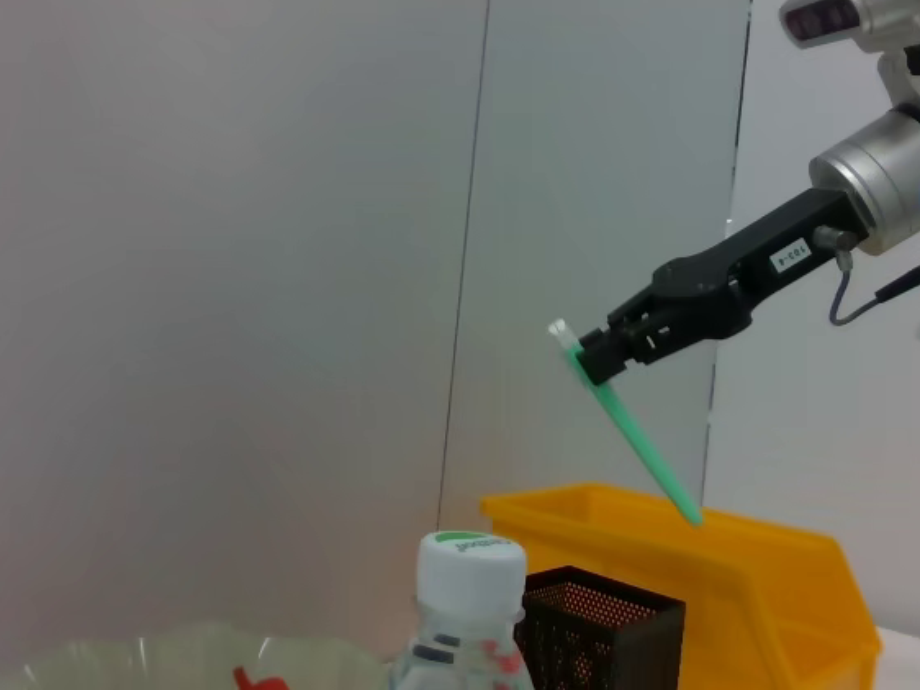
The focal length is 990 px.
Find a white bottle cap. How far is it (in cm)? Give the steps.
Pixel: (470, 571)
Endpoints: (418, 575), (524, 575)
Apparent size = 524 - 418 = 106 px
Real size ~ 3.1 cm
Distance = focal length * real size / apparent size = 990 * 3.1 / 106 = 29.0 cm
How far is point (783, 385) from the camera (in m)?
0.976
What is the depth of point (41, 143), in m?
0.475
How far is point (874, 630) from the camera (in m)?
0.627
